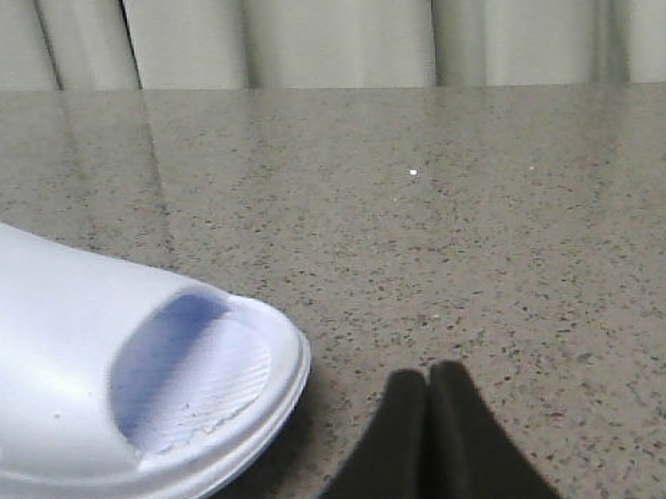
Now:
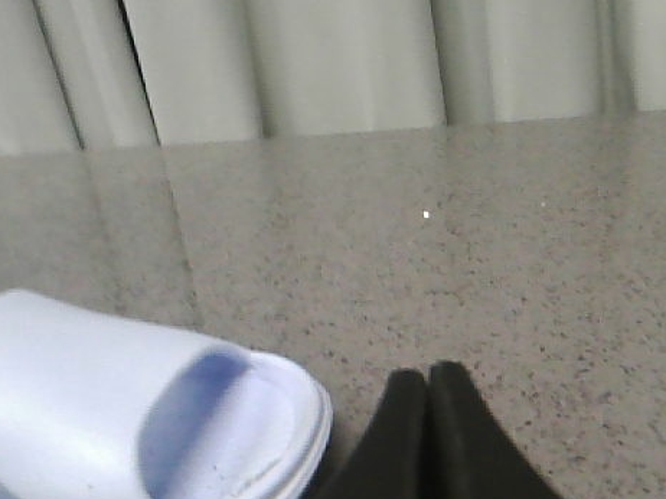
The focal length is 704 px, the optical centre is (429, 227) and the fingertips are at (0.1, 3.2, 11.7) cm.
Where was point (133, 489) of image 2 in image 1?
[101, 422]
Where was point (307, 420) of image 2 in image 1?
[285, 364]
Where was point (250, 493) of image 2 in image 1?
[222, 432]
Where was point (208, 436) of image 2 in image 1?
[182, 374]
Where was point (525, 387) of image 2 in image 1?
[506, 344]
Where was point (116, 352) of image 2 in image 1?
[89, 287]
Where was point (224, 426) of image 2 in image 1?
[198, 366]
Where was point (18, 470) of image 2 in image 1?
out of view
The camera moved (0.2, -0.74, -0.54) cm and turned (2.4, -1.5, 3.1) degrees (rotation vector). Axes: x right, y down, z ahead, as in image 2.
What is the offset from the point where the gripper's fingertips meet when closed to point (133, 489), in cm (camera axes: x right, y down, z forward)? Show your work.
Same point in image 1: (101, 422)
Lens distortion: small
Without the rotation = (101, 422) rotated by (-2.4, 1.5, -3.1) degrees = (131, 469)
Disparity in y = 469 − 489 = -20 px
Pixels from centre = 469 − 227 = 242 px
Depth = (focal length × move down − pixels from centre × move ahead) / disparity = (704 × (-0.74) − 242 × (-0.54)) / (-20) = (-520.96 − (-130.68)) / (-20) = -390.28 / (-20) = 19.5 cm
Right of the camera = (x − centre x) × depth / focal length = (133 − 429) × 19.5 / 704 = -8.2 cm
Down from the camera = (y − centre y) × depth / focal length = (489 − 227) × 19.5 / 704 = 7.3 cm
From the fingertips = (right, down, depth) − fingertips = (-8.2, 7.3, 19.5) − (0.1, 3.2, 11.7) = (-8.3, 4.1, 7.8) cm
Between the fingers? no
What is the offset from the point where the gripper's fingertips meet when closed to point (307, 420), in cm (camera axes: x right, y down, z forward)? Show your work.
Same point in image 1: (285, 364)
Lens distortion: small
Without the rotation = (285, 364) rotated by (-2.4, 1.5, -3.1) degrees = (311, 401)
Disparity in y = 401 − 420 = -19 px
Pixels from centre = 401 − 227 = 174 px
Depth = (focal length × move down − pixels from centre × move ahead) / disparity = (704 × (-0.74) − 174 × (-0.54)) / (-19) = (-520.96 − (-93.96)) / (-19) = -427 / (-19) = 22.5 cm
Right of the camera = (x − centre x) × depth / focal length = (307 − 429) × 22.5 / 704 = -3.9 cm
Down from the camera = (y − centre y) × depth / focal length = (420 − 227) × 22.5 / 704 = 6.2 cm
From the fingertips = (right, down, depth) − fingertips = (-3.9, 6.2, 22.5) − (0.1, 3.2, 11.7) = (-4.0, 3.0, 10.8) cm
Between the fingers? no
